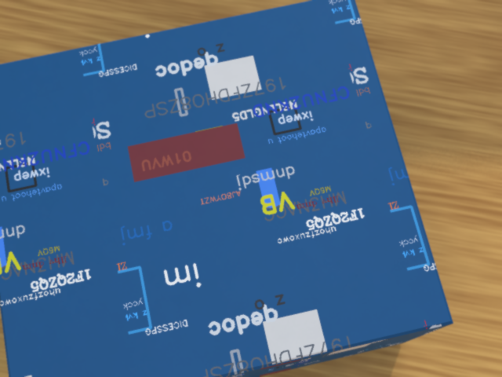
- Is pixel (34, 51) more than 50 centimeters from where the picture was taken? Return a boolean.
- false
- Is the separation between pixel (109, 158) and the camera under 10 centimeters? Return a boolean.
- false
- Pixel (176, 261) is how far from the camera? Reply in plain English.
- The distance between the lens and pixel (176, 261) is 21.5 centimeters.
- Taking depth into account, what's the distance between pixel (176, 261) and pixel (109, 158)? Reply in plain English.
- The distance separating pixel (176, 261) and pixel (109, 158) is roughly 4.0 centimeters.
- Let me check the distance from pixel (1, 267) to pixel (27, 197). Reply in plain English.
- As the crow flies, pixel (1, 267) to pixel (27, 197) is 2.3 centimeters.
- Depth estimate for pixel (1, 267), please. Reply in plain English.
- The range from the camera to pixel (1, 267) is 21.5 centimeters.
